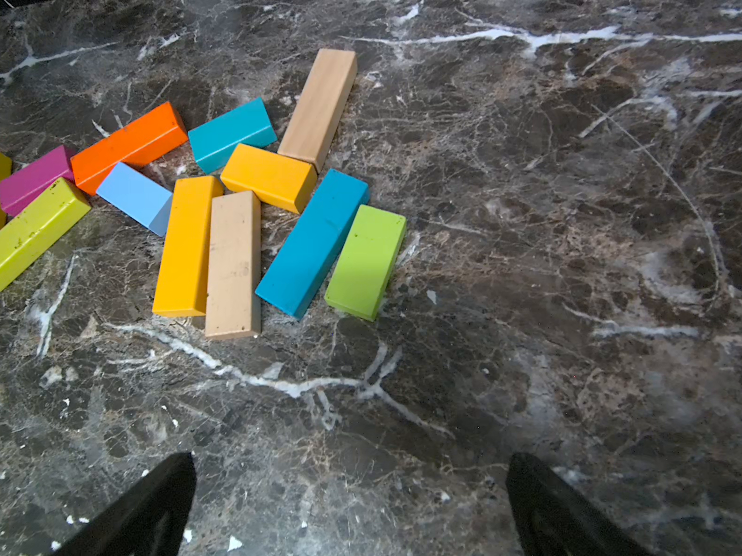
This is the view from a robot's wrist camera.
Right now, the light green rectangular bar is 0.11 metres from the gripper tips.
